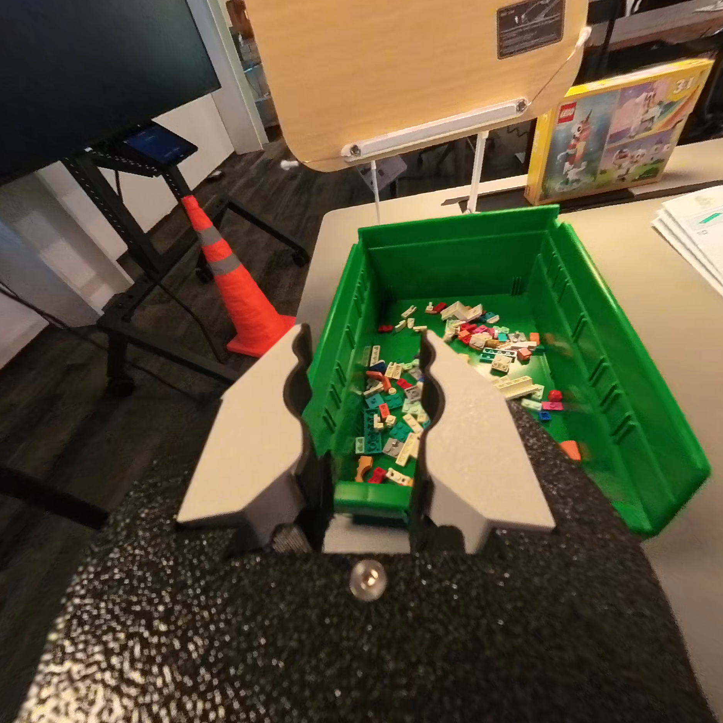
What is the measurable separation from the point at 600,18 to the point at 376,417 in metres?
4.350

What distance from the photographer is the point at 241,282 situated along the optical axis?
1.382 metres

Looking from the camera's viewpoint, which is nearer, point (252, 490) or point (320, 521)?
point (252, 490)

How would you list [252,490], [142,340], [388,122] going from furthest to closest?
[142,340] > [388,122] > [252,490]

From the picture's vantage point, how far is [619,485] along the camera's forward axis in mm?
192

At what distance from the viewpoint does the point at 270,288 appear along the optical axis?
1.963 meters

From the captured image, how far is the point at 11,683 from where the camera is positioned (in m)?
0.858

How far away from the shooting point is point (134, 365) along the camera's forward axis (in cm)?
169.5

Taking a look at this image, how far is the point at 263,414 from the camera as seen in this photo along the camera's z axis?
0.284 feet

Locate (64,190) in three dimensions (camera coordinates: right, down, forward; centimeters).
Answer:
(-203.4, -116.7, 217.0)

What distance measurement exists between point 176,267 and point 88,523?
2440mm

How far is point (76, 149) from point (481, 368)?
1.339 metres

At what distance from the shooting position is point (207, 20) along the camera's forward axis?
3.614m

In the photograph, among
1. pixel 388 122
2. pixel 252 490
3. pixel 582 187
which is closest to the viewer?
pixel 252 490

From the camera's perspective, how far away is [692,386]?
0.269m

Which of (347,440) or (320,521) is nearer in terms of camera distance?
(320,521)

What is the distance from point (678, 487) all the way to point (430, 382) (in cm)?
15.4

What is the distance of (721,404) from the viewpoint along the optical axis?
25.4 cm

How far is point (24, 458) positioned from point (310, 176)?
311.2 cm

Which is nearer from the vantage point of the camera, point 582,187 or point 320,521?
point 320,521

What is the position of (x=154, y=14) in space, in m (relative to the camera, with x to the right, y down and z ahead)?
(-0.838, -1.406, 1.287)

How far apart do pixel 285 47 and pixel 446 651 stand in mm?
470

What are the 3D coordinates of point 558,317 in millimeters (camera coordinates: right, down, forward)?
(182, -40, 285)
